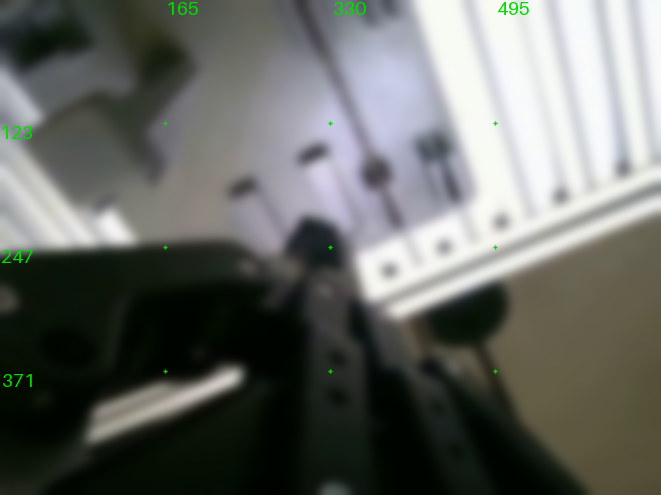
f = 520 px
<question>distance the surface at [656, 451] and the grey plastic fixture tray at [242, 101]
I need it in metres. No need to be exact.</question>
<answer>1.97 m.</answer>
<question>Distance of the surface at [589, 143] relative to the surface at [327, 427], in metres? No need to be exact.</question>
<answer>0.31 m.</answer>
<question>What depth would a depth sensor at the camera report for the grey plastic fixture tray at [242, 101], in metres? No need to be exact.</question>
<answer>0.29 m.</answer>
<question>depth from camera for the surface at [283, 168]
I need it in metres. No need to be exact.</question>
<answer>0.31 m.</answer>
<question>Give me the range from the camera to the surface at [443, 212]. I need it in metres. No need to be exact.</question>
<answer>0.33 m.</answer>
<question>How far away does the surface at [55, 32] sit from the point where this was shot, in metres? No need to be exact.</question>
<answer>0.26 m.</answer>
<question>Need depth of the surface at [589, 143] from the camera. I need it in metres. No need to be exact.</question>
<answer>0.33 m.</answer>
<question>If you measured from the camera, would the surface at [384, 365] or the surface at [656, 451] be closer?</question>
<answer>The surface at [384, 365].</answer>
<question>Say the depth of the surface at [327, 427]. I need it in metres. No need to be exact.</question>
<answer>0.07 m.</answer>
